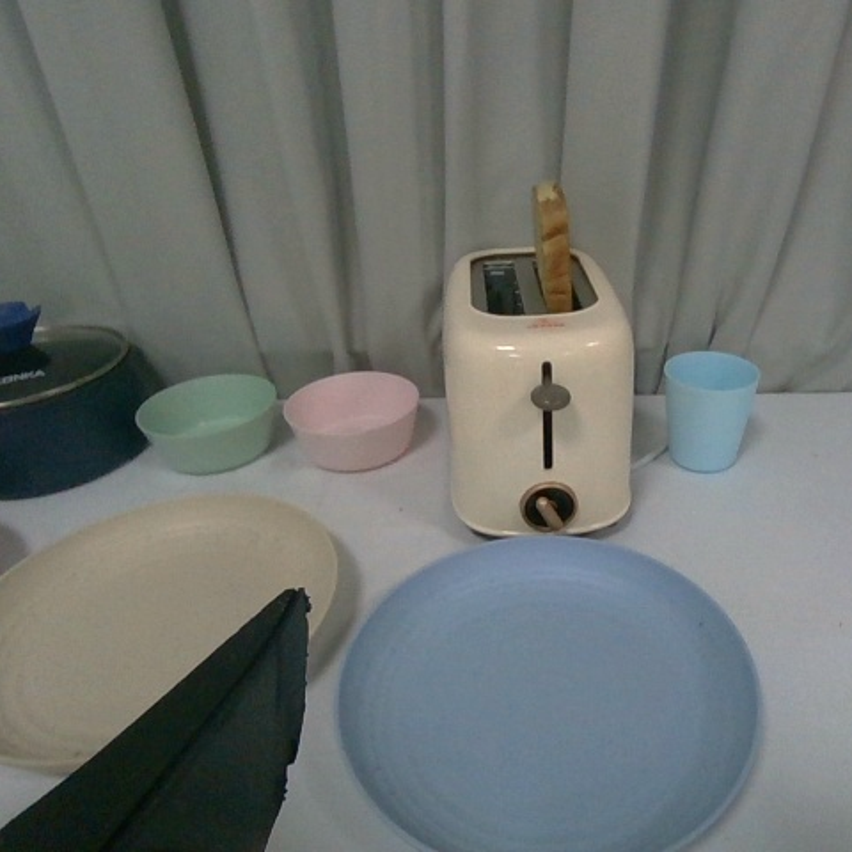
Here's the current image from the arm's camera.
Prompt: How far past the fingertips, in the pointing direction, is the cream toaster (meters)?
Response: 0.328m

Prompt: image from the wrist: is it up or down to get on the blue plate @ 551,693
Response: down

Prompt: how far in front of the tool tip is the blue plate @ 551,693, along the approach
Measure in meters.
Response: 0.196m

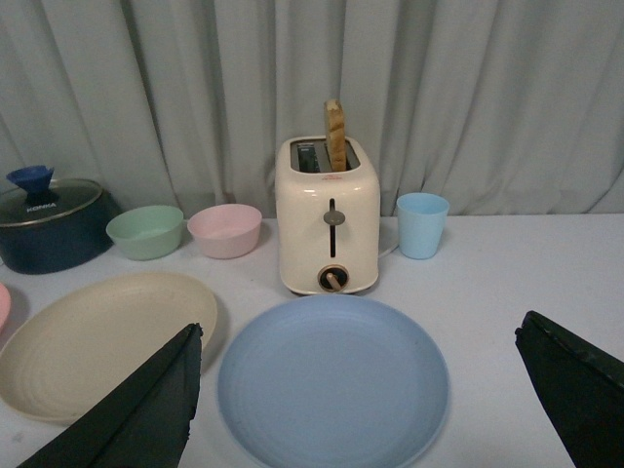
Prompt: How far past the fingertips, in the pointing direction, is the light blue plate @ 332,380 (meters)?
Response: 0.196m

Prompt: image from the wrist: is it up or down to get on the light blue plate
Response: down

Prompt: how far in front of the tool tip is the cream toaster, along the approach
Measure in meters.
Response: 0.328m

